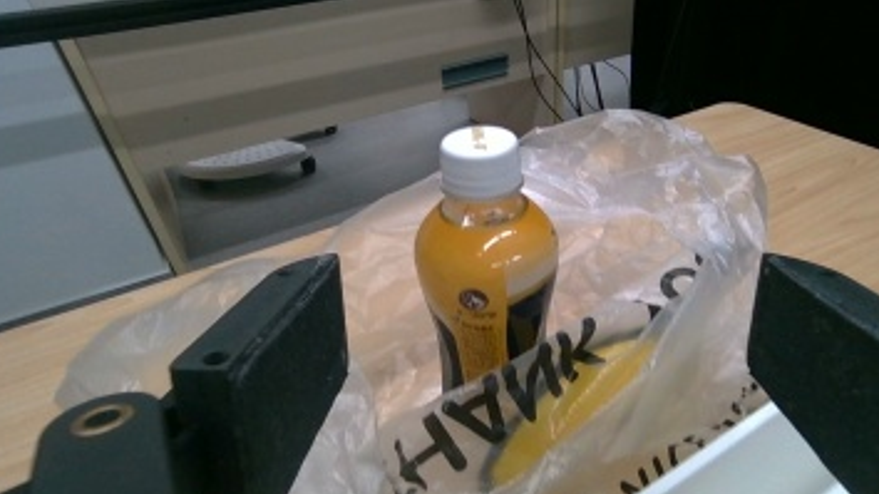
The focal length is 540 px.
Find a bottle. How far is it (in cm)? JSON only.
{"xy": [485, 239], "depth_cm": 20.3}
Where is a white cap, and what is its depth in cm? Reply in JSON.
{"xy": [482, 175], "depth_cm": 19.3}
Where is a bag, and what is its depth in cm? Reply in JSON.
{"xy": [485, 467], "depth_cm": 21.1}
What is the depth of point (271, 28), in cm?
120.8
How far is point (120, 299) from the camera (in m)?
0.399
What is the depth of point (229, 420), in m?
0.065
